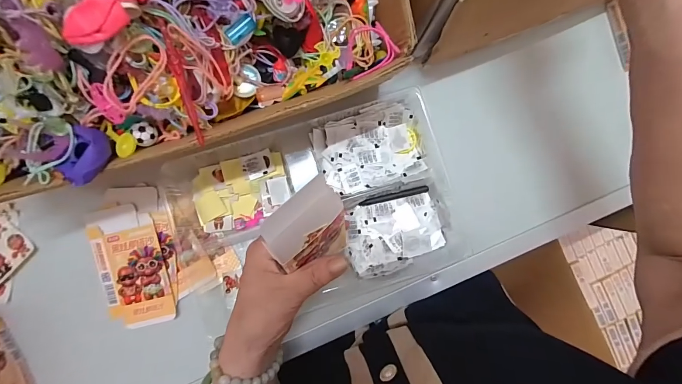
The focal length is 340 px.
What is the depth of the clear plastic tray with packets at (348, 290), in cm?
39.9
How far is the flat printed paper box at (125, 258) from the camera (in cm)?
40.9
